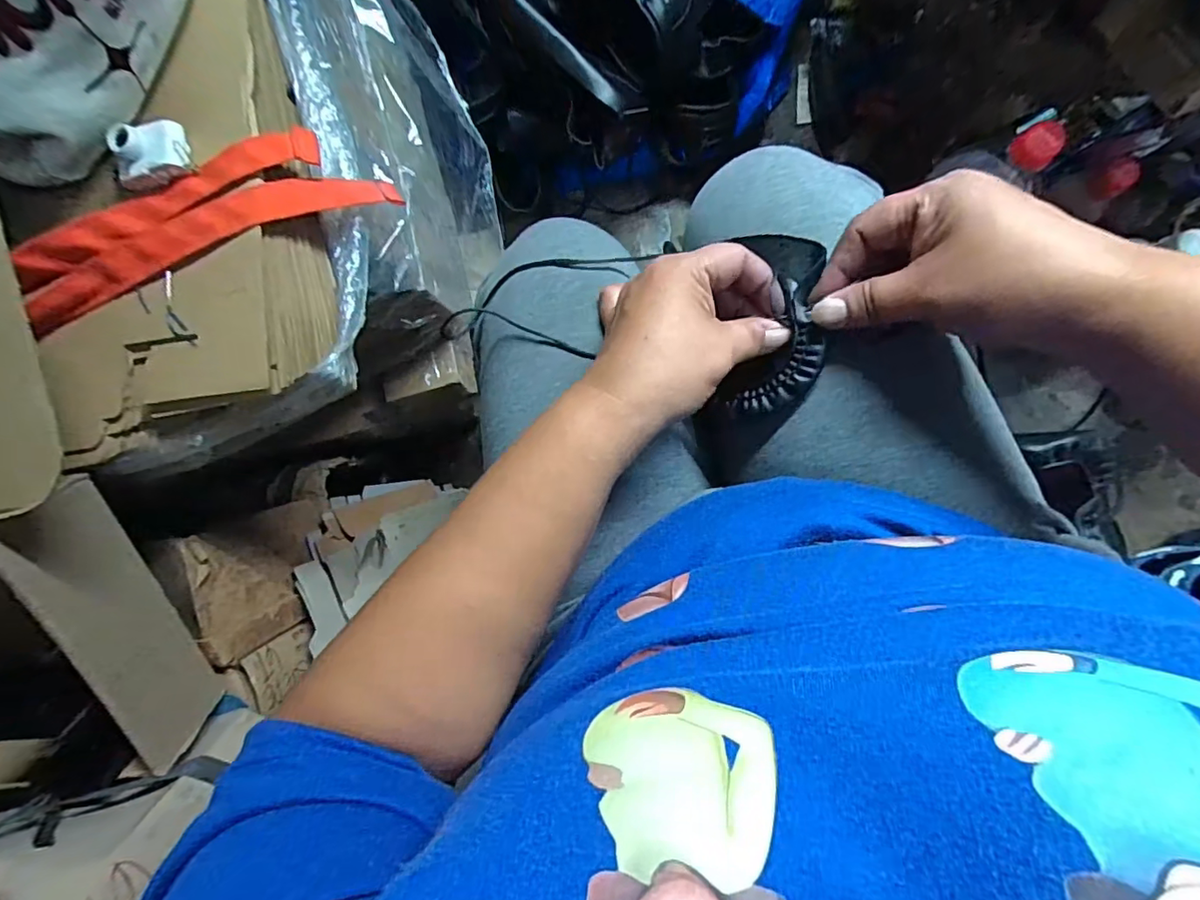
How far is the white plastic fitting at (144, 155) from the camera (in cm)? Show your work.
Opposite edges: (109, 149), (191, 149)
Real size ≈ 4.9 cm
Apparent size = 191 - 109 = 82 px
Focal length ≈ 550 px
Distance = focal length × real size / apparent size = 550 × 4.9 / 82 = 32.9 cm
